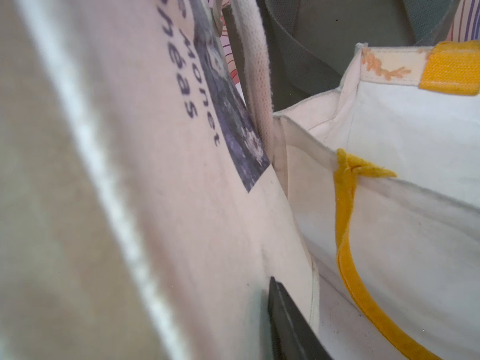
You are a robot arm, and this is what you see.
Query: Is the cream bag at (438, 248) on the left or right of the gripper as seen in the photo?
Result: right
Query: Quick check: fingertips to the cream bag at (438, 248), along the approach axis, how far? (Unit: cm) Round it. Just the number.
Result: 3
